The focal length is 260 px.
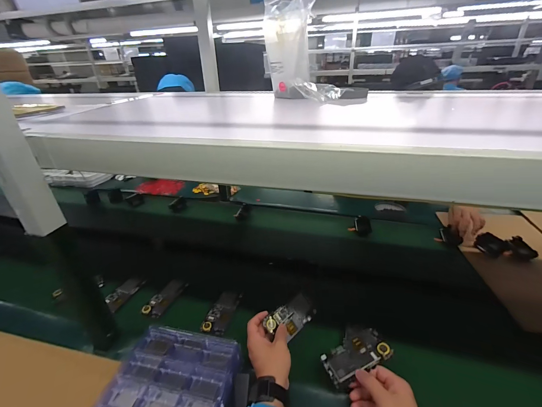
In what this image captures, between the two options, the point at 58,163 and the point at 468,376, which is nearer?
the point at 58,163

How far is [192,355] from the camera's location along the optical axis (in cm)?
50.0

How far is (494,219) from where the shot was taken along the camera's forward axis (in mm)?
833

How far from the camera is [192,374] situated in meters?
0.469

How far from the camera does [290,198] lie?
108.6 cm

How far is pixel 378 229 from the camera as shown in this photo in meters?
0.891

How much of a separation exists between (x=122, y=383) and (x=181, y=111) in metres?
0.740

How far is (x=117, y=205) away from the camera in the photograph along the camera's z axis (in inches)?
46.55

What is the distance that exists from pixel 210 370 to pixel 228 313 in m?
0.174

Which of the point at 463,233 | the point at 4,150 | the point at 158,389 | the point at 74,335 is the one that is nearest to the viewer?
the point at 4,150

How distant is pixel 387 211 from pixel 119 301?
3.131 ft

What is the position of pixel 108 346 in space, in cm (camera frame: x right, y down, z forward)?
(-35.8, 31.3, 56.8)

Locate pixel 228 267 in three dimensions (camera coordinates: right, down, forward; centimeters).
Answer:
(-15.0, 22.6, 90.9)

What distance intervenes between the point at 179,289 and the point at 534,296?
39.22 inches

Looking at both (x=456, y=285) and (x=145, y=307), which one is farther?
(x=456, y=285)

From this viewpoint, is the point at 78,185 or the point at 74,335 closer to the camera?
the point at 74,335

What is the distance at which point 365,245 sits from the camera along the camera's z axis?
89.9 cm

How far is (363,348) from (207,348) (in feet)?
0.998

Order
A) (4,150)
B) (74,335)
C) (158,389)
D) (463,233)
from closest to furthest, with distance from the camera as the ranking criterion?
1. (4,150)
2. (158,389)
3. (74,335)
4. (463,233)

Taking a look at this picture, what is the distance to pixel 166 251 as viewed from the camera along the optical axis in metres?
0.857

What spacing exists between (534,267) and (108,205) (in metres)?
1.570

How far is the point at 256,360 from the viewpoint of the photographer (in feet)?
1.551

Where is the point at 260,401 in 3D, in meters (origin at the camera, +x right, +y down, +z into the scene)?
(-0.017, 0.319, 0.418)
